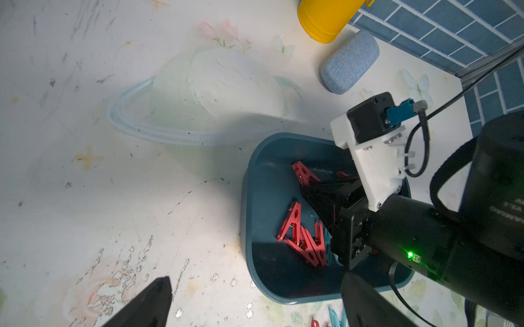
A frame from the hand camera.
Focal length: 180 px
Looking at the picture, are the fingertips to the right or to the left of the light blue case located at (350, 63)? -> Left.
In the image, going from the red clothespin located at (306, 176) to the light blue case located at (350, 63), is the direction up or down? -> Up.
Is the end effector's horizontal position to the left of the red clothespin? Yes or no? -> Yes.
